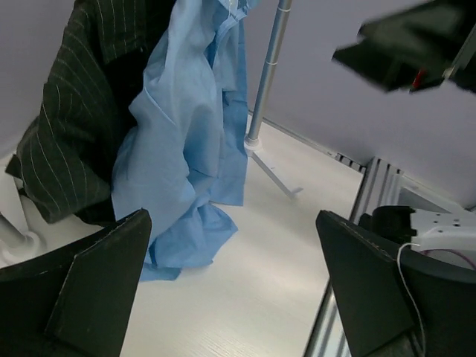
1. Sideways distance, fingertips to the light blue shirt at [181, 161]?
5.7 cm to the left
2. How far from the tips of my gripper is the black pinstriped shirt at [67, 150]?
approx. 15.5 cm
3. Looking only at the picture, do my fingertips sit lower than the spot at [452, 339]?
no
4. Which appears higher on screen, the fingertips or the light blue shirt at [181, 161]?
the light blue shirt at [181, 161]
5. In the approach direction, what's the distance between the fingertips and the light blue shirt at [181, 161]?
approx. 12.2 cm
